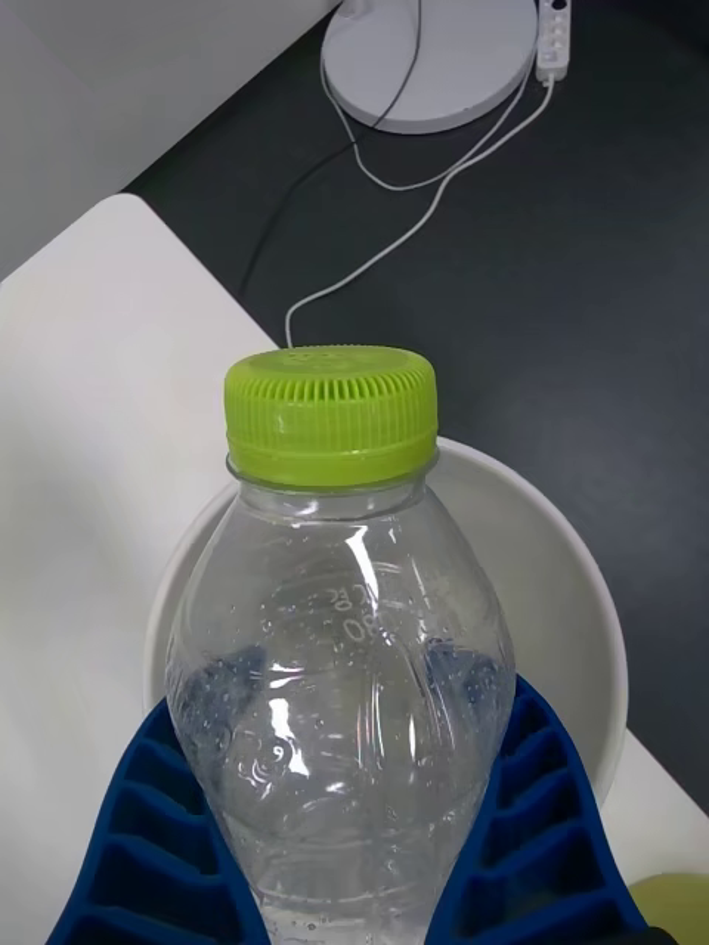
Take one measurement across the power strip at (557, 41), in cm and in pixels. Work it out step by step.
True span ≈ 7.7 cm
Opposite edges: (538, 41), (569, 42)
Span in the image = √((569 - 538)² + (42 - 41)²) = 31 px
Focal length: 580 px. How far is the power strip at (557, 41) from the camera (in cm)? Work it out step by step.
Distance from the camera = focal length · true span / span in the image = 580 · 7.7 / 31 = 144.1 cm
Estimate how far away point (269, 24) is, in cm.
158.3
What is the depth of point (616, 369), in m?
1.249
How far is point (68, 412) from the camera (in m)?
0.583
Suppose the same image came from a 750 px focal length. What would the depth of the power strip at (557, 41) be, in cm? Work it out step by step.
Distance from the camera = focal length · true span / span in the image = 750 · 7.7 / 31 = 186.3 cm
